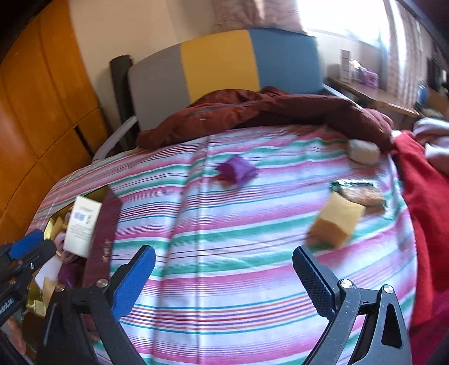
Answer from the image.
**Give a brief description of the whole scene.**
A bed with a striped, patterned sheet has a few small items scattered over it and a dark red blanket bunched toward the back. An open container holding more items sits at the left, and two black gripper arms reach in from the bottom. Windows with curtains are in the background.

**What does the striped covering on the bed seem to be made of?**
It seems to be made of woven fabric.

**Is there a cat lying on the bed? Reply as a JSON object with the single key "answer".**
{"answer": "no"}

**Let's figure out how wide the purple pouch located at (236,170) is. Roughly is fine.**
0.05 m

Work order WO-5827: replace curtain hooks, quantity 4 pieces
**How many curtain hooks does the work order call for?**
4 pieces

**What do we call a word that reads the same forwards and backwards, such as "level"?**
It is called a palindrome.

